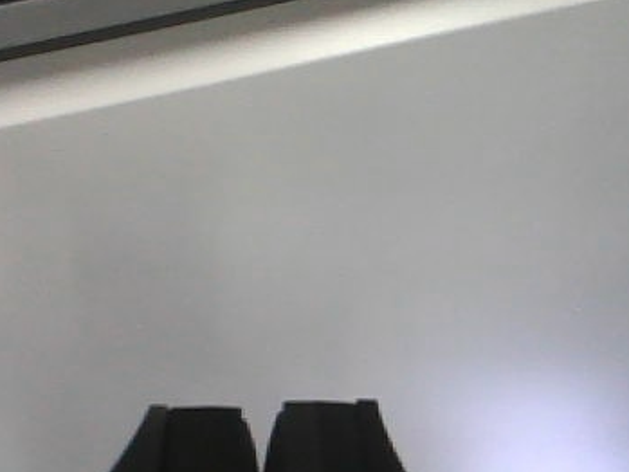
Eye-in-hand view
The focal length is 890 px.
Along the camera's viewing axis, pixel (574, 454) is 18 in out.
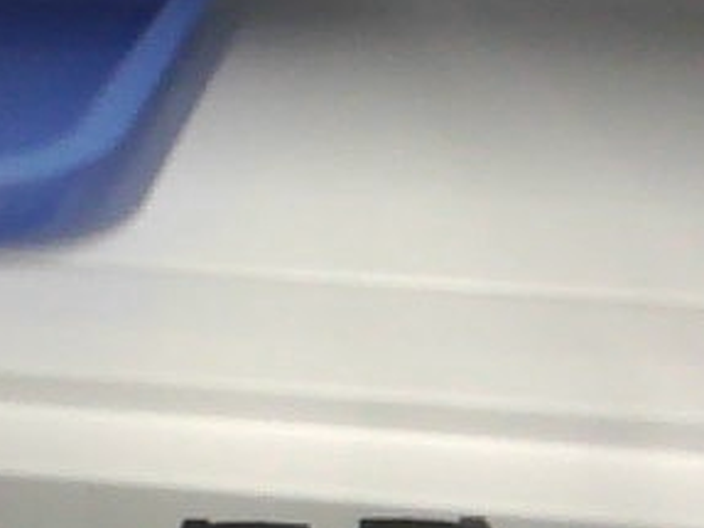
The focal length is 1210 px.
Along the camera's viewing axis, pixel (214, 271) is 13 in out.
